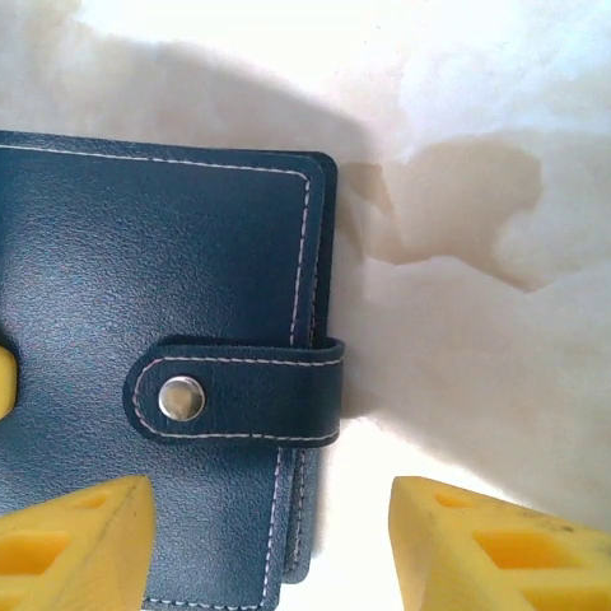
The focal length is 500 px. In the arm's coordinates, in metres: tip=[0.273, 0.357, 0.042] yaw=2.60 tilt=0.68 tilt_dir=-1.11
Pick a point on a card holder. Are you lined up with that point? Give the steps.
Card holder: at (143, 293)
Where the gripper would land if it went straight down: (346, 446)
Error right in the picture ≈ -0.033 m
Error up in the picture ≈ 0.037 m
Picture right, in the arm's axes = (cos(yaw), sin(yaw)) = (cos(2.60), sin(2.60)) = (-0.857, 0.516)
Picture up, in the arm's axes = (-sin(yaw), cos(yaw)) = (-0.516, -0.857)
Move = error right × picture right + error up × picture up = -0.033 × (-0.857, 0.516) + 0.037 × (-0.516, -0.857) = (0.009, -0.049) m
Goal = tip + move = (0.273, 0.357) + (0.009, -0.049) = (0.282, 0.308) m
Length of the move = √(0.009² + (-0.049)²) = 0.050 m
Lined up (within 0.02 m)? 0.050 ≥ 0.02, so no
